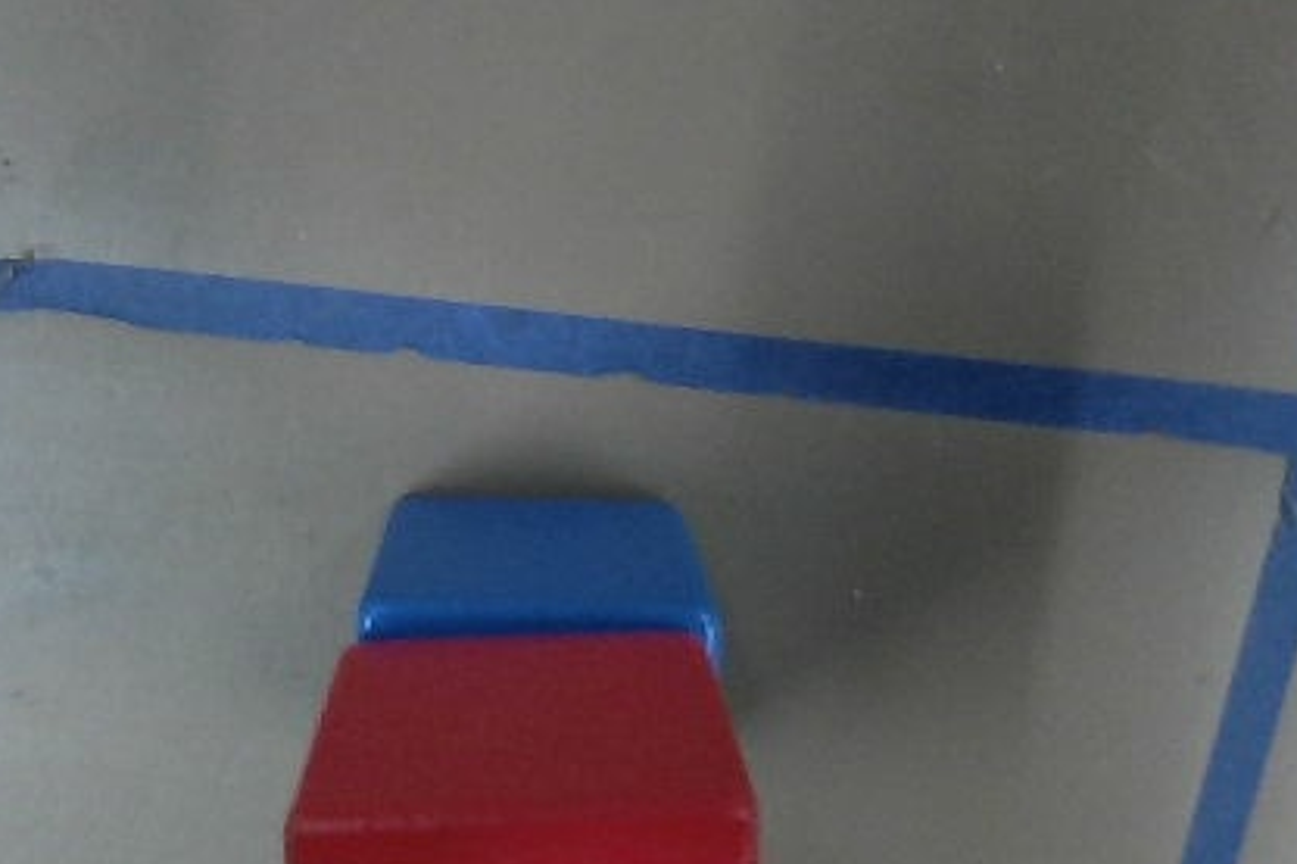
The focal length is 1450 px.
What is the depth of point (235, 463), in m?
0.239
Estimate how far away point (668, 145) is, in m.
0.224
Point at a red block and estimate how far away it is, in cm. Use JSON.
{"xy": [522, 821], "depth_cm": 15.3}
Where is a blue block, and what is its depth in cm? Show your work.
Location: (472, 566)
Endpoints: (376, 561), (705, 585)
Size in the image = sqrt((705 - 376)**2 + (585 - 561)**2) = 330 px
Physical size ~ 4.8 cm
Distance from the camera = focal length * physical size / size in the image = 1450 * 4.8 / 330 = 21.1 cm
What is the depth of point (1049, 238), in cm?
22.6
